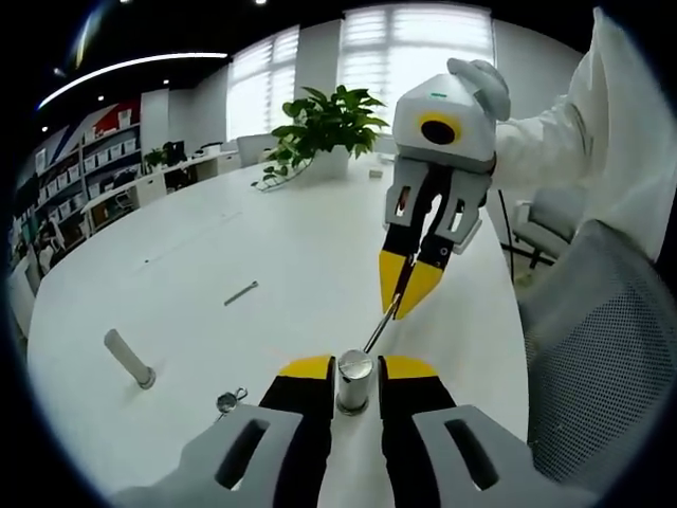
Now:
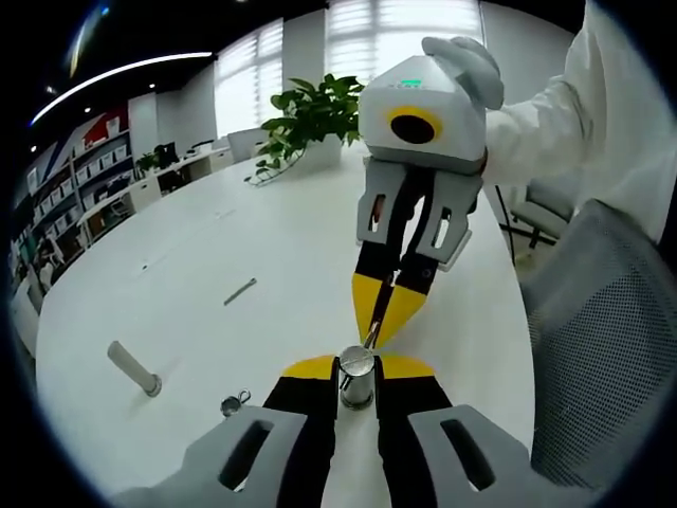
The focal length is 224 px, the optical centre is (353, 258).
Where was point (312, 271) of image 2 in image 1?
[314, 278]
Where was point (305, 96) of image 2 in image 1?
[316, 106]
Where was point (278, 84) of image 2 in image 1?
[290, 91]
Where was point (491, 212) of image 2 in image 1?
[493, 232]
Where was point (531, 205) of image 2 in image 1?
[533, 226]
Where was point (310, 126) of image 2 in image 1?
[319, 136]
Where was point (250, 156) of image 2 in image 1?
[257, 161]
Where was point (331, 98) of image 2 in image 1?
[342, 110]
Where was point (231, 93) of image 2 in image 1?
[243, 97]
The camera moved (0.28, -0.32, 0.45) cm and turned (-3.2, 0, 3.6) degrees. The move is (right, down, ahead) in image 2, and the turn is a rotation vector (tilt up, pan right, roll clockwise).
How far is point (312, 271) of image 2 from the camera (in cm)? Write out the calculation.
Match in image 1: (314, 278)
Lens distortion: small
With the camera's turn undone = (314, 278) rotated by (3.2, 0, -3.6) degrees = (315, 268)
Disparity in x = 315 − 312 = 3 px, too small to triangulate
Estimated depth ≈ 28.1 cm
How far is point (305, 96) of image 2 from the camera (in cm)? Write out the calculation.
Match in image 1: (316, 106)
Lens distortion: too large to triangulate
Estimated depth ≈ 62.4 cm
